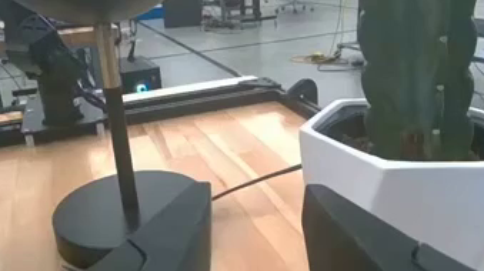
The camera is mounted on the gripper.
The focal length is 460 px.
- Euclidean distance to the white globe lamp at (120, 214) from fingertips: 355 mm
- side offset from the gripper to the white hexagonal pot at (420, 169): right: 97 mm
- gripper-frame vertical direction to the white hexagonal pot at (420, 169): down
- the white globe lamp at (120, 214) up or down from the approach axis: down
